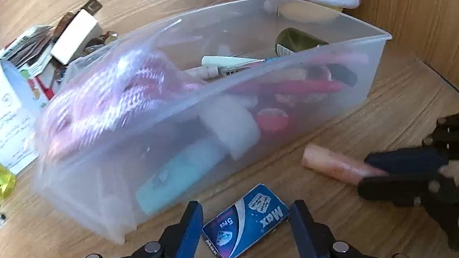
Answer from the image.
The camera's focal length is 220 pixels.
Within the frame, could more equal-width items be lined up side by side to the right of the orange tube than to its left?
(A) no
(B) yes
(A) no
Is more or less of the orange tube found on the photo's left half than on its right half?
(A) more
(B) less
(B) less
